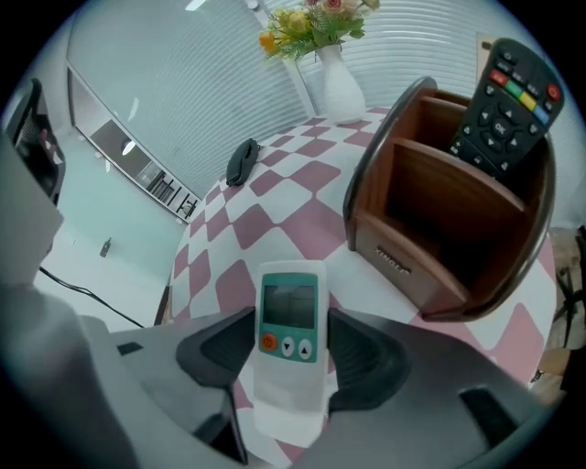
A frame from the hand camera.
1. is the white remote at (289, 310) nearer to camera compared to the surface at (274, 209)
yes
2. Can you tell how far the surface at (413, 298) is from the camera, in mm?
81 mm
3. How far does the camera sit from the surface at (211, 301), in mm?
172 mm
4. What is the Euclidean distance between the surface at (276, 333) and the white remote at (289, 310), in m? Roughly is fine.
0.02 m
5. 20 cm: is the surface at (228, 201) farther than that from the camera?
yes
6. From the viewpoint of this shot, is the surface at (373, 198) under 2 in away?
no
